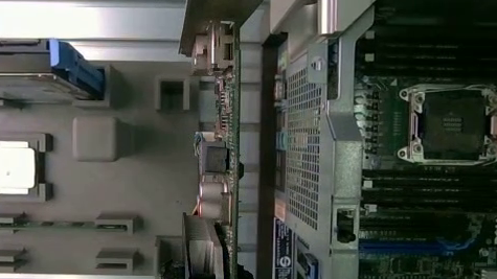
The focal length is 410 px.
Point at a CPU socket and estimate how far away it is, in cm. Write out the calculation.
Pixel: (452, 118)
Edges: (449, 164), (452, 84)
Size in pixels = sqrt((452 - 449)**2 + (164 - 84)**2) = 80 px
Real size ~ 7.4 cm
Depth = focal length * real size / size in pixels = 410 * 7.4 / 80 = 37.9 cm
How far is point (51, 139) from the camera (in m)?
0.40
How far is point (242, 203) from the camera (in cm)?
40.7
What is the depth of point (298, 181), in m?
0.31
